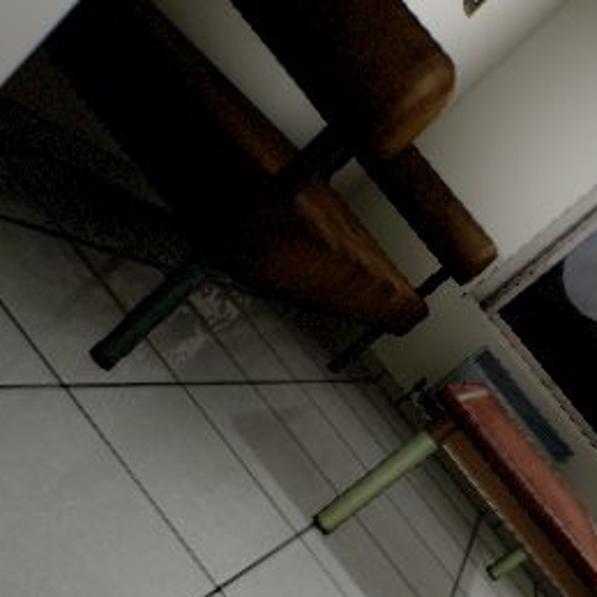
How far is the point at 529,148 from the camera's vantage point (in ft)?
13.8

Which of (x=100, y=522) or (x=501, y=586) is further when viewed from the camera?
(x=501, y=586)

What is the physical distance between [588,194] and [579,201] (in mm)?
59

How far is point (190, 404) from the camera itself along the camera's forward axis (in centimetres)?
191

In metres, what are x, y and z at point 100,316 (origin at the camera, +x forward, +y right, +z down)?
(1.88, -0.47, 0.06)

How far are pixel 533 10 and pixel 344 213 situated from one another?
6.00ft

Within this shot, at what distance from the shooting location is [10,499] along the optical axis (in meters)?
1.11

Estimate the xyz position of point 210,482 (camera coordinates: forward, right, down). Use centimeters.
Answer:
(167, -20, 43)

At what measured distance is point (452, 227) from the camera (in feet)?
11.2

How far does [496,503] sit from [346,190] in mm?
2735

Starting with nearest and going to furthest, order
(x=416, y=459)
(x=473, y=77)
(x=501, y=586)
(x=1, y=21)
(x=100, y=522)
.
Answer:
(x=1, y=21) < (x=100, y=522) < (x=416, y=459) < (x=501, y=586) < (x=473, y=77)

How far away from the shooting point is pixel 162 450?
5.26 feet

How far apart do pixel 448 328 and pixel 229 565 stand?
2986mm

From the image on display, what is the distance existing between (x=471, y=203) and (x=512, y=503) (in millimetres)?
2704

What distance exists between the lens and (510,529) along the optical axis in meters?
1.81

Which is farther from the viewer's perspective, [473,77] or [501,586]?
[473,77]

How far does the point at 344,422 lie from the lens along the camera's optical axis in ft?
9.97

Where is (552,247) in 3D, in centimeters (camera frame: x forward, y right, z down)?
(418, 145, -26)

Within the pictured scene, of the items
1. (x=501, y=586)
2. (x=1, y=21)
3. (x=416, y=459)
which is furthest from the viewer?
(x=501, y=586)

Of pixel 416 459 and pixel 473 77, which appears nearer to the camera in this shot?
pixel 416 459

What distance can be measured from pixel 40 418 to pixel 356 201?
3331mm

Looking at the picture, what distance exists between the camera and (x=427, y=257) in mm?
4320

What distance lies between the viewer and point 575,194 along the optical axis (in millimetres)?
4108
